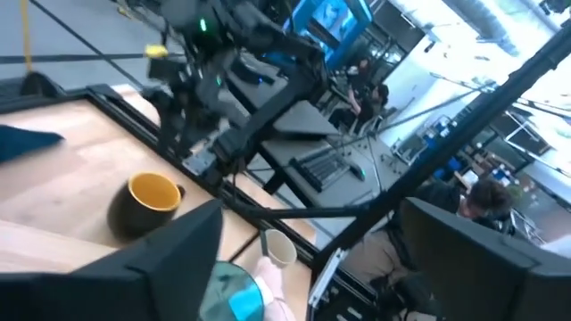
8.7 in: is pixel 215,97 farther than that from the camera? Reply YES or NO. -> YES
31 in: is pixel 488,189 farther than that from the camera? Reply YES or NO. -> YES
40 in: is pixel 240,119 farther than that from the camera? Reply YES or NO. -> NO
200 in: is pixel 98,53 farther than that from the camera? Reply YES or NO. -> NO
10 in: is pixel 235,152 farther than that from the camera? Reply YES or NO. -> YES
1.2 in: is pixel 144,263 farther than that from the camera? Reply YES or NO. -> YES
